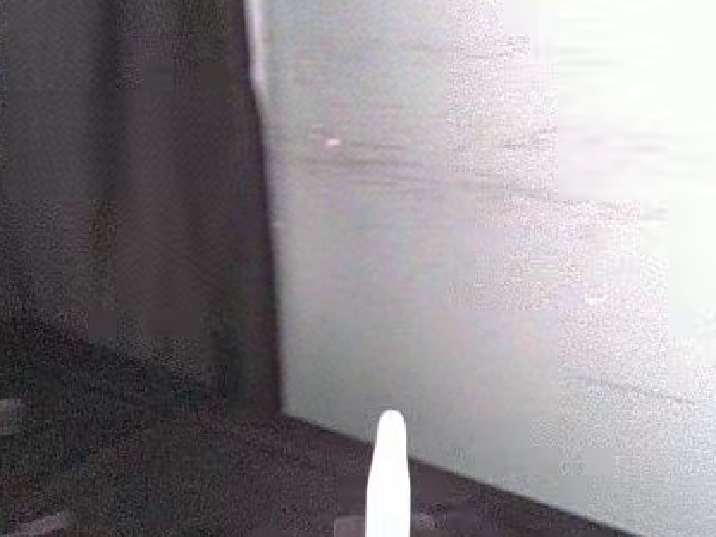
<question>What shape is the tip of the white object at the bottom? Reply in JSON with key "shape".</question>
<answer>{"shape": "rounded"}</answer>
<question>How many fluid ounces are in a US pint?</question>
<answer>16 fluid ounces</answer>
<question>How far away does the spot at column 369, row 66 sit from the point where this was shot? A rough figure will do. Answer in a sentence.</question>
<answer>The spot at column 369, row 66 has a depth from the camera of 31 inches.</answer>
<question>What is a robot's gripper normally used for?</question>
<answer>Grasping and holding things</answer>
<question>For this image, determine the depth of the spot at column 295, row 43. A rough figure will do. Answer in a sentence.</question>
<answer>From where the picture was taken, the spot at column 295, row 43 is about 32 inches away.</answer>
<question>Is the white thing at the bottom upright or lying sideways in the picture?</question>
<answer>It appears upright in the picture.</answer>
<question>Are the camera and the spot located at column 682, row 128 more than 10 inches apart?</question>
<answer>yes</answer>
